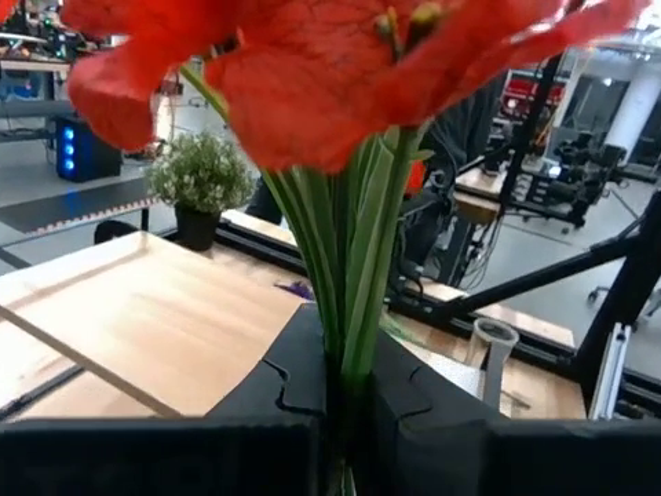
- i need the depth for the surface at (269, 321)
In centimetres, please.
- About 39.8 cm.
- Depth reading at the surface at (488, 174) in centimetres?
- About 210.8 cm.
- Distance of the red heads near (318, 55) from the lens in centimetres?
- About 6.7 cm.
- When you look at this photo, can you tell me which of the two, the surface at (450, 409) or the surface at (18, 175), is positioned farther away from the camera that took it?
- The surface at (18, 175).
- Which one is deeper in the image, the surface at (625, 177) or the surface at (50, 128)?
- The surface at (50, 128).
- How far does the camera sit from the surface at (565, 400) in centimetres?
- About 64.5 cm.
